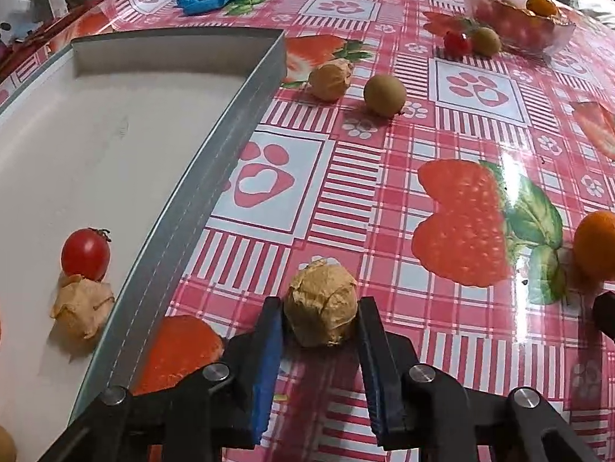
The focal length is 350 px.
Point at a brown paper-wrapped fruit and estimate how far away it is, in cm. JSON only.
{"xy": [321, 304], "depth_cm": 10.6}
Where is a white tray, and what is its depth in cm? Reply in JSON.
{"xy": [228, 128], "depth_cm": 15.1}
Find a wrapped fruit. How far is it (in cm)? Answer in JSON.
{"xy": [82, 307], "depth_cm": 10.2}
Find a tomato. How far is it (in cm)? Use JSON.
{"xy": [85, 254], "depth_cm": 11.7}
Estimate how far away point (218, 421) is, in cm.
6.1
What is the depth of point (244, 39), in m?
0.203
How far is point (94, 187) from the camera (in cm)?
16.2
